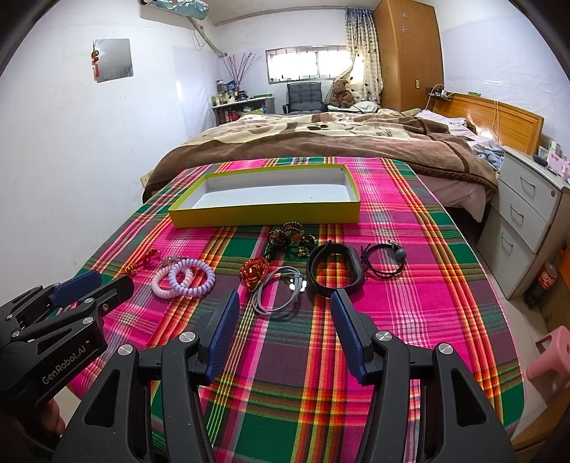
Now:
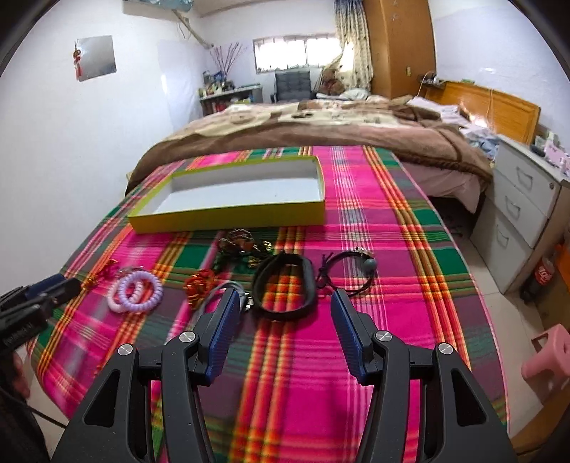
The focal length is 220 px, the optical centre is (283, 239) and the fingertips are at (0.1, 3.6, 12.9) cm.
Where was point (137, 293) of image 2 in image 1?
[187, 279]
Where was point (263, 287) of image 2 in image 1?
[315, 271]
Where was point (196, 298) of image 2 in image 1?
[255, 281]
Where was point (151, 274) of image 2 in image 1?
[201, 262]
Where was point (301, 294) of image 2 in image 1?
[348, 277]
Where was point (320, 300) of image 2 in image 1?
[364, 280]
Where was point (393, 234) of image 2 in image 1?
[415, 232]
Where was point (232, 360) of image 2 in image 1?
[294, 332]
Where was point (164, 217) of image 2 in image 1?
[205, 212]
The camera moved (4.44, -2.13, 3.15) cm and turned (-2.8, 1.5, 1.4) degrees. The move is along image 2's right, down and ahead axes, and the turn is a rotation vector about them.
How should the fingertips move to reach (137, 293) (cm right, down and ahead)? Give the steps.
Match in image 1: (187, 279)
Lens distortion: too large to triangulate
Depth by eye ≈ 18.9 cm
Right of the camera ≈ -15.4 cm
Down from the camera ≈ 5.7 cm
From the fingertips = (right, down, depth) − fingertips = (-15.4, 5.7, 18.9) − (0.1, 3.6, 12.9) = (-15.5, 2.1, 6.0) cm
Would closing now pinch that exact spot? no
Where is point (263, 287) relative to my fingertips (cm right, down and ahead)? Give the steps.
Match in image 1: (315, 271)
Lens distortion: small
Corrected for the turn = (315, 271) rotated by (2.8, -1.5, -1.4) degrees = (310, 259)
Parallax in x = 310 − 263 = 47 px
Pixels from centre = 310 − 283 = 27 px
Depth = (focal length × move right − pixels from centre × move ahead) ÷ parallax = (220 × 4.44 − 27 × 3.15) ÷ 47 = (976.8 − 85.05) ÷ 47 = 891.75 ÷ 47 = 19.0 cm
Right of the camera ≈ -1.7 cm
Down from the camera ≈ 4.3 cm
From the fingertips = (right, down, depth) − fingertips = (-1.7, 4.3, 19.0) − (0.1, 3.6, 12.9) = (-1.8, 0.7, 6.1) cm
Would closing now pinch that exact spot? no
